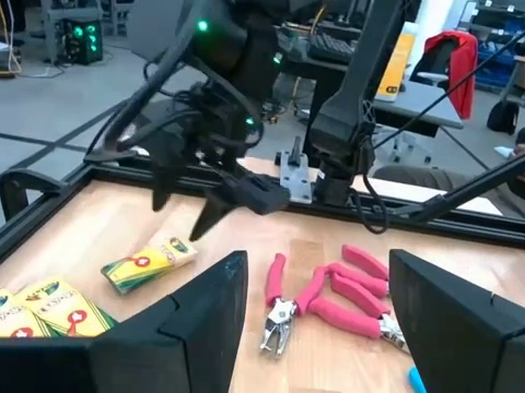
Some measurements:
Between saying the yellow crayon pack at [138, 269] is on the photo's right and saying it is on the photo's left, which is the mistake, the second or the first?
The first.

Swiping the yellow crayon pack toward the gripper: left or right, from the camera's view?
Right.

